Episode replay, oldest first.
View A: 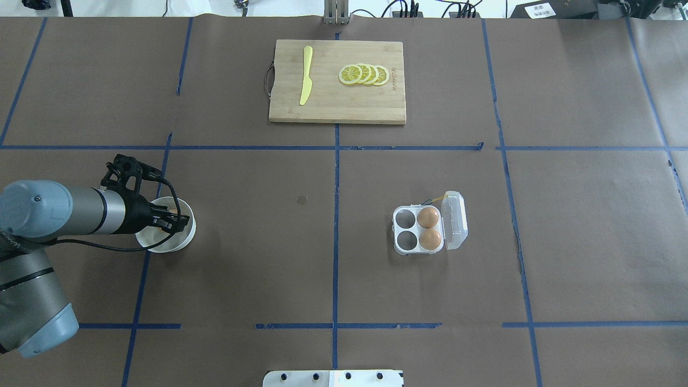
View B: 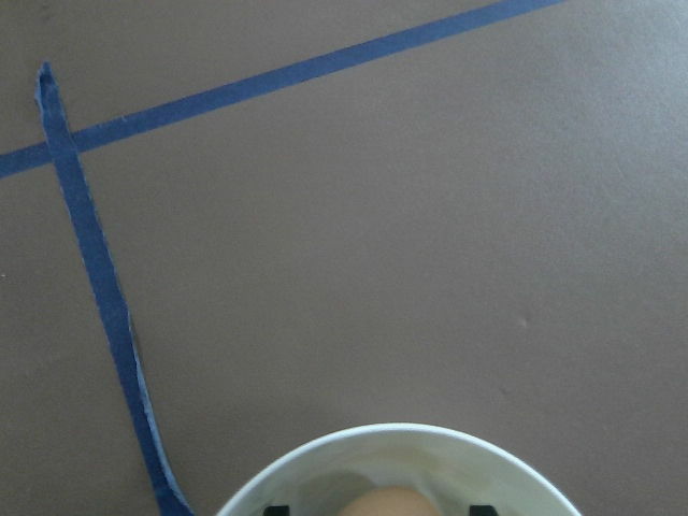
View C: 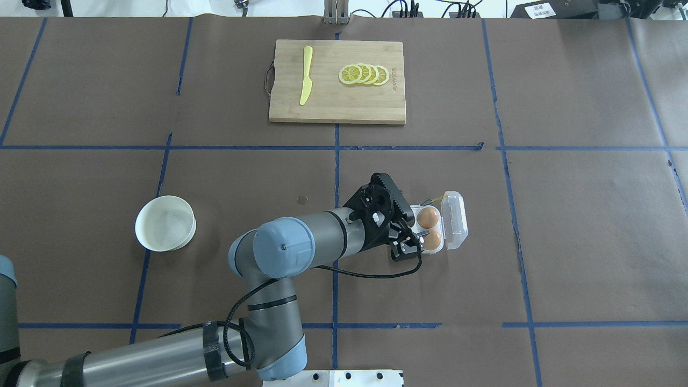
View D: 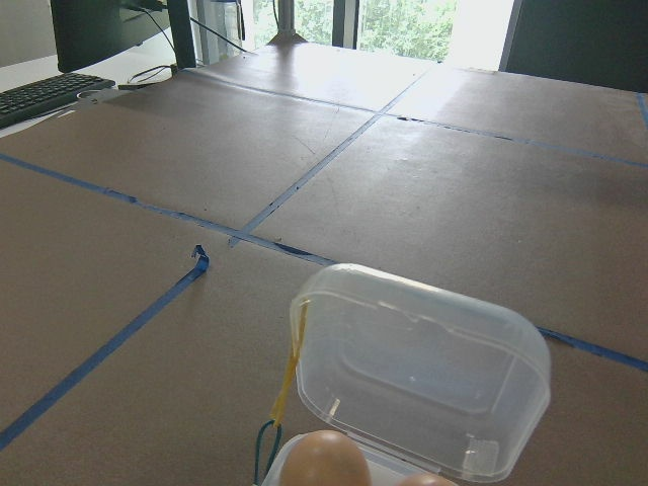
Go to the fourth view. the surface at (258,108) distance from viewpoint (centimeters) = 75.3
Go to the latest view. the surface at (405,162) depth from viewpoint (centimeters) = 60.4
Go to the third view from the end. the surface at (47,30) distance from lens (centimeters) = 21.5
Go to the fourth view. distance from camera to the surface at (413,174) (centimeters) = 57.7
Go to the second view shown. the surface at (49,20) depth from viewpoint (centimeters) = 21.6
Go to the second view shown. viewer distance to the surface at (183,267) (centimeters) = 18.9
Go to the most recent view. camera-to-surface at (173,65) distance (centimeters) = 98.2
